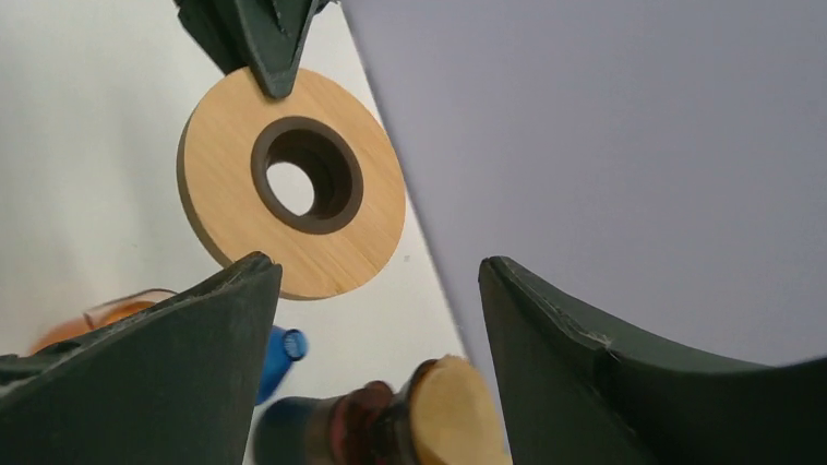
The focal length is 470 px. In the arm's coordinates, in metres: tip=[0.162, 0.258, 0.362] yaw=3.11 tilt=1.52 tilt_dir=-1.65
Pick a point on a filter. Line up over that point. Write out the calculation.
Filter: at (452, 410)
Going straight down, the gripper lands at: (14, 411)
Error right in the picture: about 0.237 m
Error up in the picture: about 0.010 m
Picture right, in the arm's axes = (cos(yaw), sin(yaw)) = (cos(3.11), sin(3.11)) = (-1.000, 0.032)
Picture up, in the arm's axes = (-sin(yaw), cos(yaw)) = (-0.032, -1.000)
Move = error right * picture right + error up * picture up = 0.237 * (-1.000, 0.032) + 0.010 * (-0.032, -1.000) = (-0.237, -0.002) m
Goal = tip + move = (0.162, 0.258) + (-0.237, -0.002) = (-0.075, 0.256) m
Length of the move = sqrt((-0.237)^2 + (-0.002)^2) = 0.237 m
Already lined up (within 0.02 m)? 0.237 >= 0.02, so no
